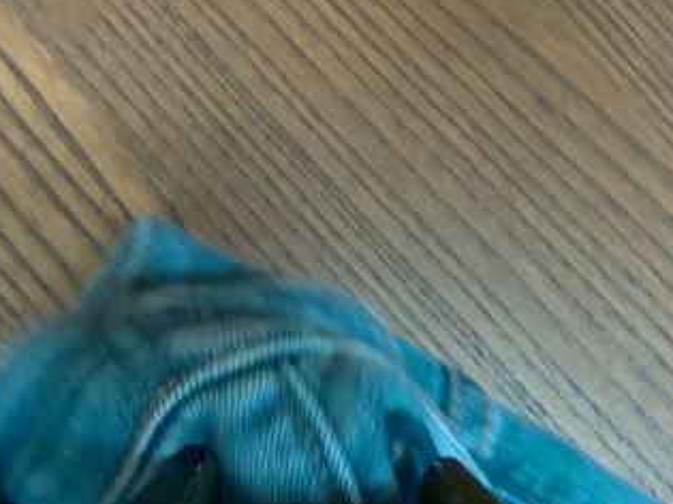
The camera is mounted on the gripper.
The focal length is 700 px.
How far away does the point at (394, 310) sit from the point where this was shot?
A) 0.18 m
B) 0.10 m
A
Estimate, in the real 3D scene, the distance from the point at (304, 212) to the point at (251, 379).
A) 0.02 m
B) 0.01 m
C) 0.05 m
C
Check if the point at (366, 7) is closer to camera than the point at (251, 379).
A) Yes
B) No
B
